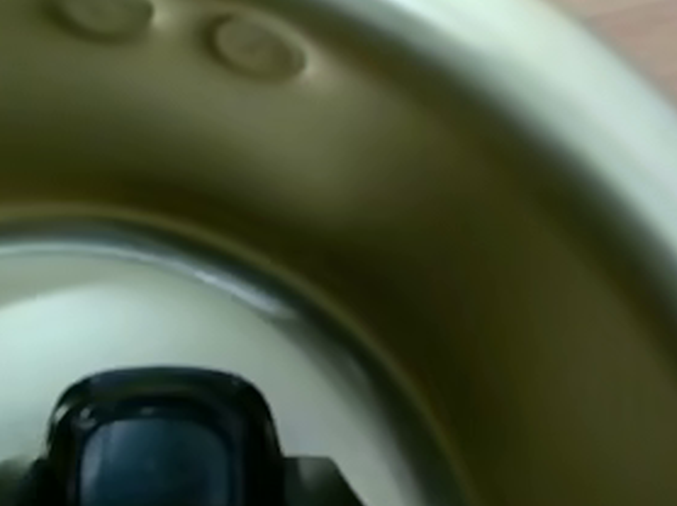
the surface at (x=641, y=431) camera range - 3.7 inches.
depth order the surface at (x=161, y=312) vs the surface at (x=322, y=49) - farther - The surface at (x=161, y=312).
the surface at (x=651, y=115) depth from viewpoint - 3.3 inches.
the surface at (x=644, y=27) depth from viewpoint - 6.3 inches.
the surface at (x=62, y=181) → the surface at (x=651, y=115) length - 3.1 inches.
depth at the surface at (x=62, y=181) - 5.0 inches.
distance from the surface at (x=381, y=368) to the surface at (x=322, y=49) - 2.5 inches.
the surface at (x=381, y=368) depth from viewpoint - 5.4 inches.
